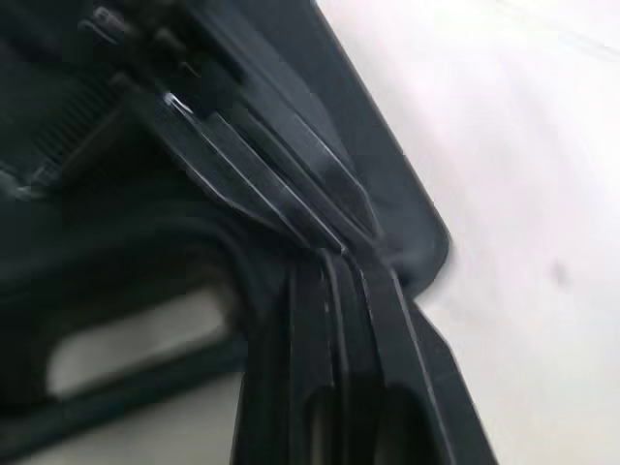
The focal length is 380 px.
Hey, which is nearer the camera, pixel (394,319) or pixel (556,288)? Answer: pixel (394,319)
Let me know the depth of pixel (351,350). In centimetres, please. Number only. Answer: 5.9
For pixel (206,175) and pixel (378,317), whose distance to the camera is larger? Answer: pixel (206,175)
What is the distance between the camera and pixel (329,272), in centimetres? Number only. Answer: 7.3
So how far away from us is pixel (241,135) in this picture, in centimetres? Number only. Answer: 8.6
